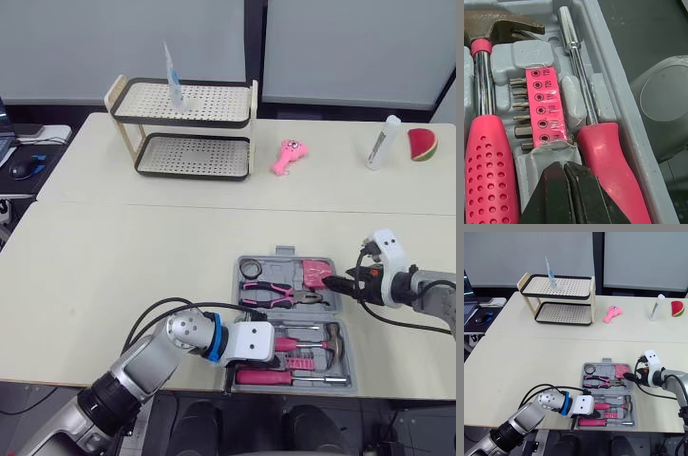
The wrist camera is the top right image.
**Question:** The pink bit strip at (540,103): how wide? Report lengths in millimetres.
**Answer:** Roughly 16 millimetres

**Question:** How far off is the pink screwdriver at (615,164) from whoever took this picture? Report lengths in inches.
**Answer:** Roughly 3.9 inches

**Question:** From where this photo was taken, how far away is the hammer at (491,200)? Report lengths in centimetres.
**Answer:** Roughly 9.6 centimetres

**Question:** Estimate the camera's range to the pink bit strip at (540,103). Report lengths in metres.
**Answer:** Roughly 0.116 metres

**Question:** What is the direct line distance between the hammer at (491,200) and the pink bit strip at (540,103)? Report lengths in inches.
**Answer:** Roughly 2.0 inches

